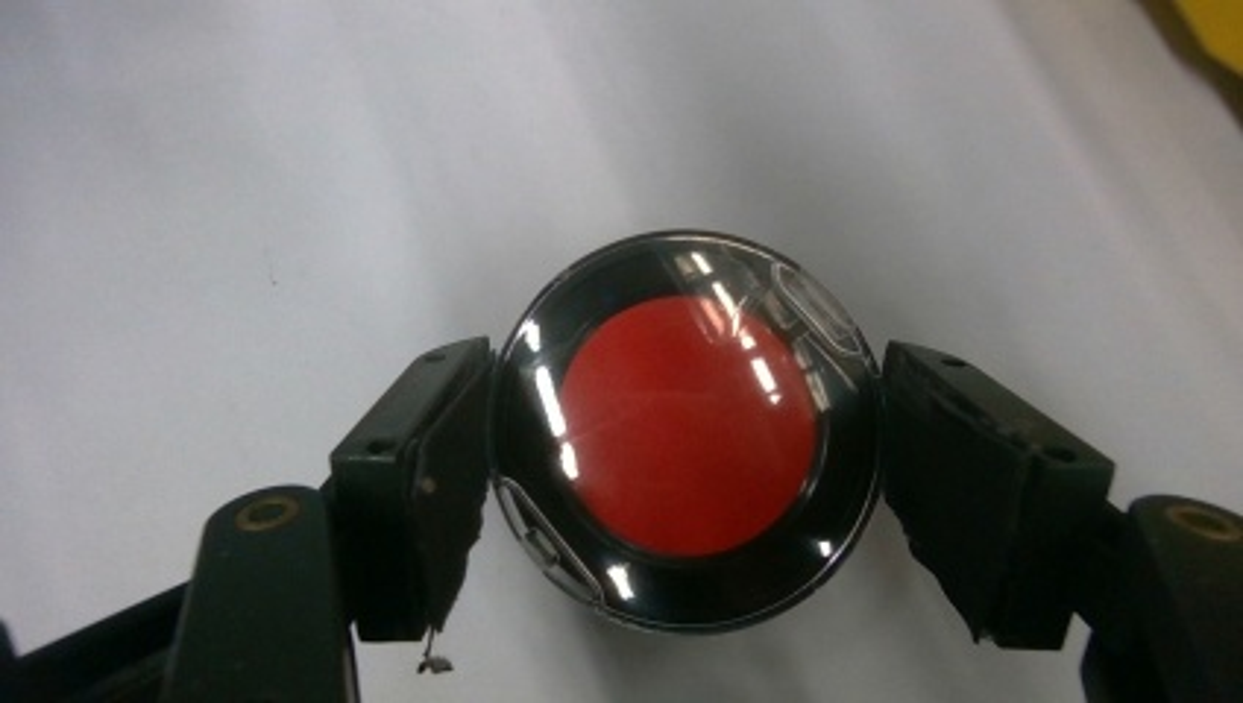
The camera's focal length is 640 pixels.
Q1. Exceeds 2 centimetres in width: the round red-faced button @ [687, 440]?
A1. yes

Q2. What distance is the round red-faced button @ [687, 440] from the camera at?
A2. 82 millimetres

